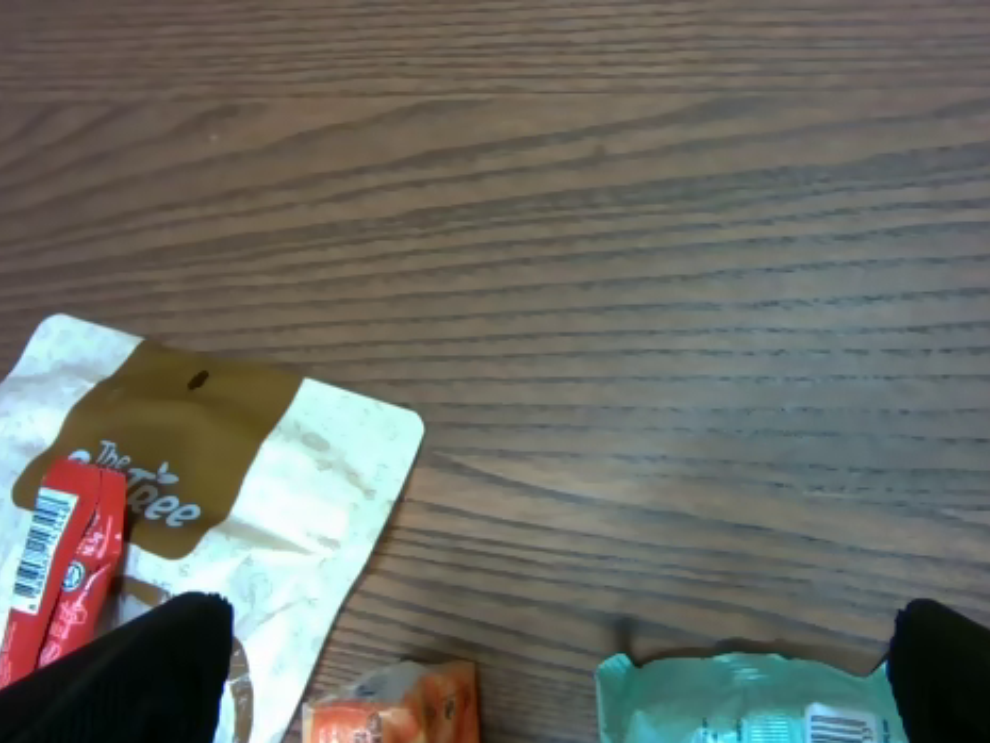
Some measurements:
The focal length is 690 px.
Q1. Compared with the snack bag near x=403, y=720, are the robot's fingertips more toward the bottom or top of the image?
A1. Top.

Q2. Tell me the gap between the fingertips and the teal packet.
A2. 3.6 inches.

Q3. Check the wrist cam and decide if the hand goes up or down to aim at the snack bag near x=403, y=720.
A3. Down.

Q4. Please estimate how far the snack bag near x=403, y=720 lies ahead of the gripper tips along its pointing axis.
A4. 1.3 inches.

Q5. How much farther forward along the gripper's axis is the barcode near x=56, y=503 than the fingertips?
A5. 3.5 inches.

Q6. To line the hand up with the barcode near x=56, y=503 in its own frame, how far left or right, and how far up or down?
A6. Left by 5.7 inches, then down by 1.6 inches.

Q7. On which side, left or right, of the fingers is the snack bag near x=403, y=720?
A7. Left.

